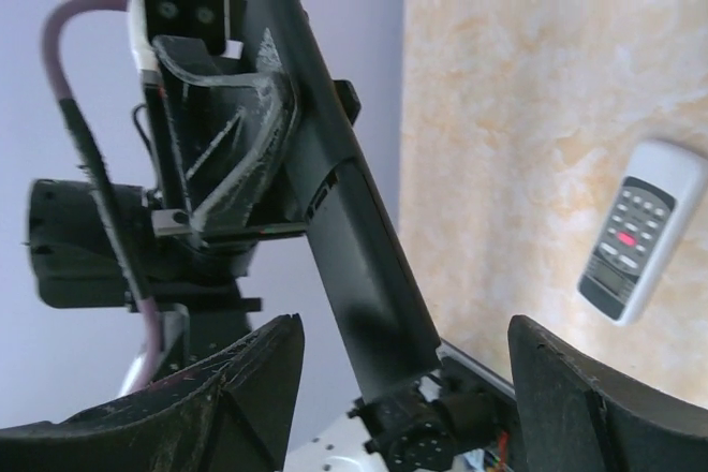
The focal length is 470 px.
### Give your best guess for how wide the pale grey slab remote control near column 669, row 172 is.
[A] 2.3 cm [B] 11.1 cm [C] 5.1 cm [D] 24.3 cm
C

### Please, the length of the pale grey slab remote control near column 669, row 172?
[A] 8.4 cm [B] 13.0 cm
B

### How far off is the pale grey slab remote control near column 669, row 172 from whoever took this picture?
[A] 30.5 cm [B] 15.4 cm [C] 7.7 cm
A

